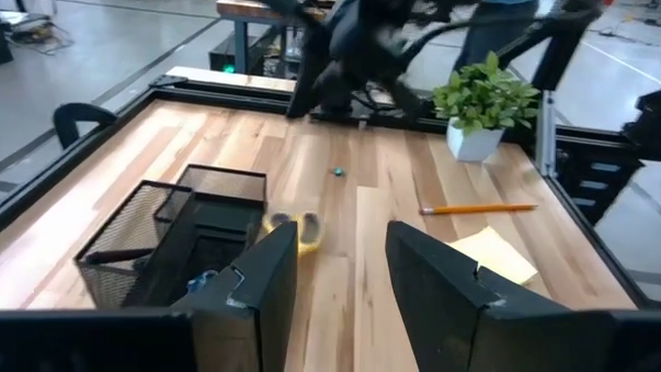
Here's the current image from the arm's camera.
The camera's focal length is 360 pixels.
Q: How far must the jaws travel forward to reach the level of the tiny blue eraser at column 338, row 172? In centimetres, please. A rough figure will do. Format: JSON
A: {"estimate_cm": 43}
